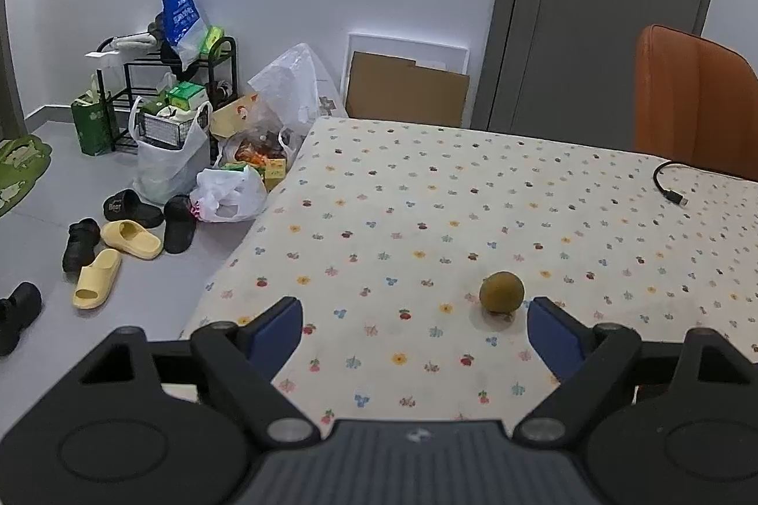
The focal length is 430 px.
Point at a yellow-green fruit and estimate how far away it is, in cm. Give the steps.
Position in the image: (501, 291)
Edges: (479, 292), (524, 292)
Span in the image = 524 − 479 = 45 px
Real span ≈ 2.8 cm
Distance from the camera = focal length × real span / span in the image = 430 × 2.8 / 45 = 26.8 cm
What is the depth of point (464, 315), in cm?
25.6
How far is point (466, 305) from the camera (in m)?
0.264
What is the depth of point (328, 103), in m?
1.480
